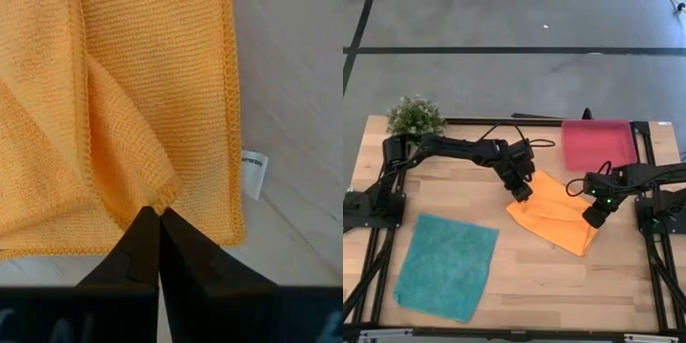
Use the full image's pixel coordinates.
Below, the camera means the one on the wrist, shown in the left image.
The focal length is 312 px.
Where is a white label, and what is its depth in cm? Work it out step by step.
Location: (253, 175)
Edges: (248, 196), (256, 152)
Apparent size = sqrt((256 - 248)^2 + (196 - 152)^2) = 45 px
Physical size: about 2.1 cm
Depth = focal length * physical size / apparent size = 312 * 2.1 / 45 = 14.6 cm
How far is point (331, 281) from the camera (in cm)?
14.7
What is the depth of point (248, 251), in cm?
15.1
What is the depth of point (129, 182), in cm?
12.8
